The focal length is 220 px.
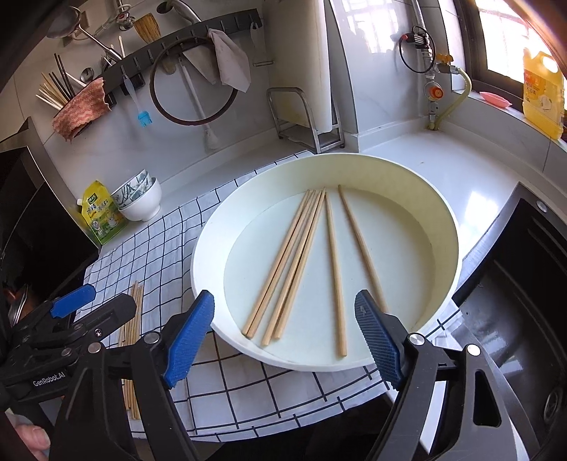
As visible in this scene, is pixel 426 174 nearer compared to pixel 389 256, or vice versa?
pixel 389 256

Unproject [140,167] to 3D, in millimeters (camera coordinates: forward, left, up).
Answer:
(504, 420, 217)

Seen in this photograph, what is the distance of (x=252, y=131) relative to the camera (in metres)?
0.59

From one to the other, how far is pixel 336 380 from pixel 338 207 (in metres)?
0.22

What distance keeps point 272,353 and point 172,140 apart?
590mm

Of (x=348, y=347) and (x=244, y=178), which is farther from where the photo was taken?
(x=244, y=178)

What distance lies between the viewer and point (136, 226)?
1.675ft

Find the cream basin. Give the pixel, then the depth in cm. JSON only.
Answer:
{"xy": [439, 220], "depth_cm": 19.9}

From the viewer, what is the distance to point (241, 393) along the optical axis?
0.19 m

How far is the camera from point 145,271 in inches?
14.38

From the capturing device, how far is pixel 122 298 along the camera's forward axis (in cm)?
11.1

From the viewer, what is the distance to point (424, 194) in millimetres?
225

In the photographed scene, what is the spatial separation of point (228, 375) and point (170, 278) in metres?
0.20

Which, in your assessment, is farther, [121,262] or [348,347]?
[121,262]

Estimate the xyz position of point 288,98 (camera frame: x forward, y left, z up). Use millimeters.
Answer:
(440, -8, 345)

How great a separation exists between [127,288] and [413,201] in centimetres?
51.9

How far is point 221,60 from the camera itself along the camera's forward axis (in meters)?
0.36

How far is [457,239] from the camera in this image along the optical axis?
0.15 m
